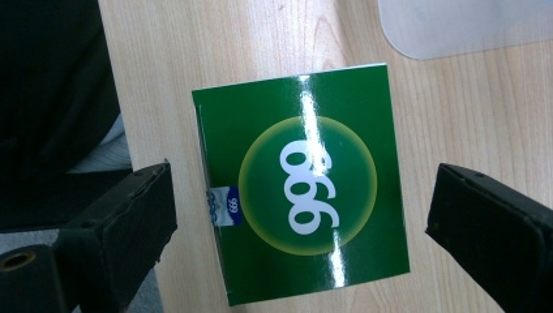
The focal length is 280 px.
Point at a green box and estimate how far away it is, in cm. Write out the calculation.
Location: (298, 140)
Edges: (289, 77), (321, 290)
Span in the image = sqrt((321 - 289)^2 + (290 - 77)^2) = 215 px
Physical span ≈ 8.4 cm
Distance = focal length * physical span / span in the image = 280 * 8.4 / 215 = 10.9 cm
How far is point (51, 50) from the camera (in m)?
0.20
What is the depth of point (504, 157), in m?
0.19
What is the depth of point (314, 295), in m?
0.19
